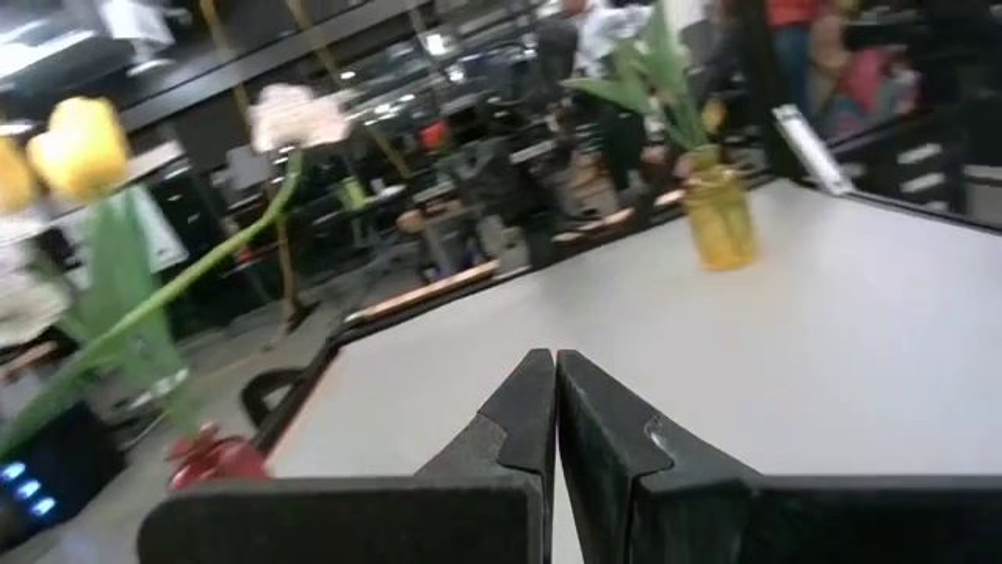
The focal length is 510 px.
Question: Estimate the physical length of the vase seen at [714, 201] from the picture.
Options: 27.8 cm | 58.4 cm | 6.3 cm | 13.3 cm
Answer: 13.3 cm

